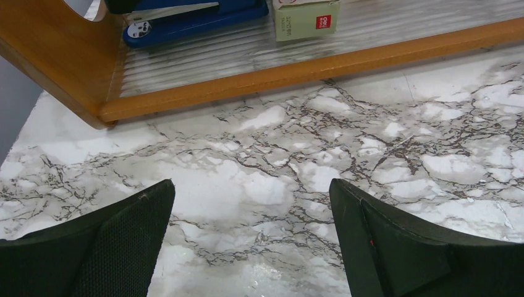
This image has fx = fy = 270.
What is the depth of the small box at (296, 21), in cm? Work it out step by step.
Actual size ~ 5.4 cm
Endpoints: (274, 21), (337, 21)
Size in the image = 337 - 274 = 63 px
Depth = focal length * actual size / size in the image = 270 * 5.4 / 63 = 23.1 cm
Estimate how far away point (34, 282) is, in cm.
5.9
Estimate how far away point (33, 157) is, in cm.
24.4
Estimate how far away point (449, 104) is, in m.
0.213
